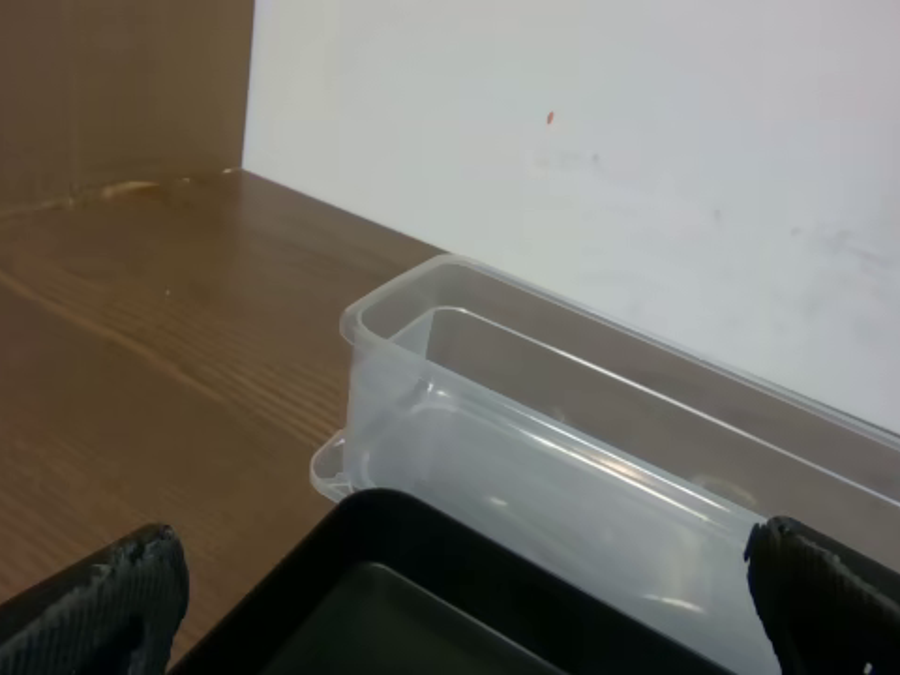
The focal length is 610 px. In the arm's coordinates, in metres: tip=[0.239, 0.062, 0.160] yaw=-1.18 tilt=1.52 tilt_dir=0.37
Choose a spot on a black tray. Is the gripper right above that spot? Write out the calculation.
Black tray: at (405, 565)
Spot straight below the gripper: below the picture
Offset right in the picture ≈ 0.017 m
Offset up in the picture ≈ 0.136 m
Picture right, in the arm's axes = (cos(yaw), sin(yaw)) = (cos(-1.18), sin(-1.18)) = (0.381, -0.925)
Picture up, in the arm's axes = (-sin(yaw), cos(yaw)) = (0.925, 0.381)
Move = offset right · picture right + offset up · picture up = 0.017 · (0.381, -0.925) + 0.136 · (0.925, 0.381) = (0.132, 0.036) m
New position = tip + move = (0.239, 0.062) + (0.132, 0.036) = (0.371, 0.098) m
Length of the move = √(0.132² + 0.036²) = 0.137 m
Lined up (within 0.02 m)? 0.137 ≥ 0.02, so no
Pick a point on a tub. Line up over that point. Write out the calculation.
Tub: at (610, 471)
Spot straight below the gripper: below the picture
Offset right in the picture ≈ 0.085 m
Offset up in the picture ≈ 0.127 m
Picture right, in the arm's axes = (cos(yaw), sin(yaw)) = (cos(-1.18), sin(-1.18)) = (0.381, -0.925)
Picture up, in the arm's axes = (-sin(yaw), cos(yaw)) = (0.925, 0.381)
Move = offset right · picture right + offset up · picture up = 0.085 · (0.381, -0.925) + 0.127 · (0.925, 0.381) = (0.150, -0.030) m
New position = tip + move = (0.239, 0.062) + (0.150, -0.030) = (0.389, 0.032) m
Length of the move = √(0.150² + (-0.030)²) = 0.153 m
Lined up to begin with (within 0.02 m)? 0.153 ≥ 0.02, so no
